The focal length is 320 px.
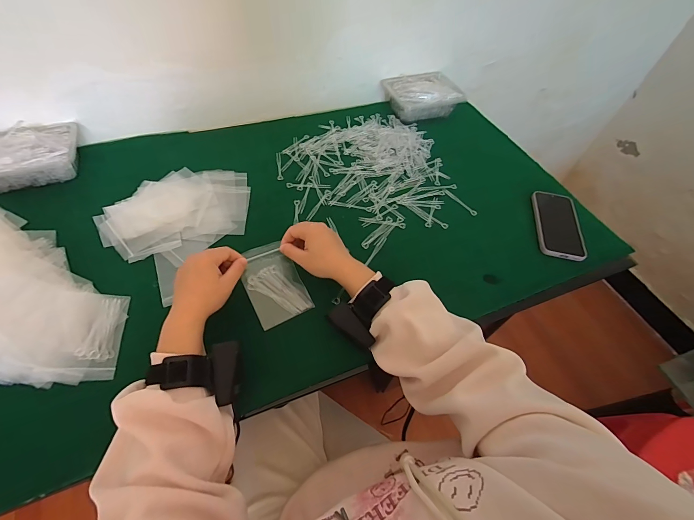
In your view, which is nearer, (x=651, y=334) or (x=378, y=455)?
(x=378, y=455)

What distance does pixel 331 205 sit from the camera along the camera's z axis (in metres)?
0.61

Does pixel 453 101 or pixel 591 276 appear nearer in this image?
pixel 591 276

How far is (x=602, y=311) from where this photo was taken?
4.117 ft

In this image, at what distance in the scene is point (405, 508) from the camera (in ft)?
0.95

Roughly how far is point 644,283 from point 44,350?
186.4 cm

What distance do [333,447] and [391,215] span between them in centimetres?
43.3

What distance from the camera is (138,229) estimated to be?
0.53 m

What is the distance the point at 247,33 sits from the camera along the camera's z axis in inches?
25.92

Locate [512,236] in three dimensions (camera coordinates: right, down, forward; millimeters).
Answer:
(303, -43, 592)

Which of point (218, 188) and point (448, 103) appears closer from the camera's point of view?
point (218, 188)

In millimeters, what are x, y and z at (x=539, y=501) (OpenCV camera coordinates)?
(139, 174, 232)

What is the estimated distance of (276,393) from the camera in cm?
49.2

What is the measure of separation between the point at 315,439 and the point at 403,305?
12.33 inches

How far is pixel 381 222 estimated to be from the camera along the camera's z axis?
59.1cm

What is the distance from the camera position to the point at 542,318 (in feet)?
4.16

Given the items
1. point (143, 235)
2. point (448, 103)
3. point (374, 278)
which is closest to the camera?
point (374, 278)

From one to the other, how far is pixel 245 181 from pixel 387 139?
1.054ft

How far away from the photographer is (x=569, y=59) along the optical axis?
879mm

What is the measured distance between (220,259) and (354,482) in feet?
1.17

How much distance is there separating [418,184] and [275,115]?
382 mm

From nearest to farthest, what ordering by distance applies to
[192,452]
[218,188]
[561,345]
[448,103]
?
[192,452] → [218,188] → [448,103] → [561,345]

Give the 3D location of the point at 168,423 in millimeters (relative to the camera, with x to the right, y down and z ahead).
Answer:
(-177, 162, 319)
